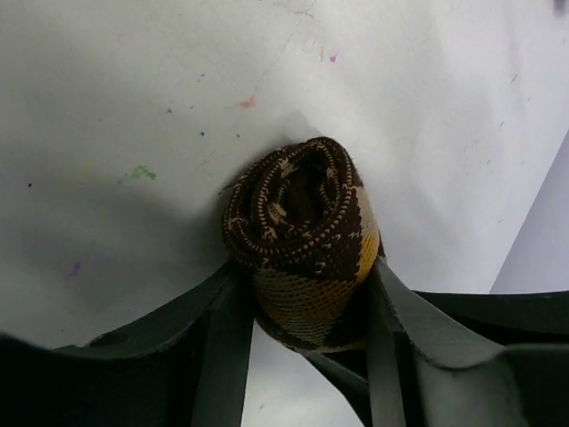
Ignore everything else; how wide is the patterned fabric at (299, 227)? I'd estimate 40 mm.
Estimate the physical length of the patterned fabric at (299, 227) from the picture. It's about 67 mm long.
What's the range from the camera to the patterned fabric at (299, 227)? It's 122 mm away.
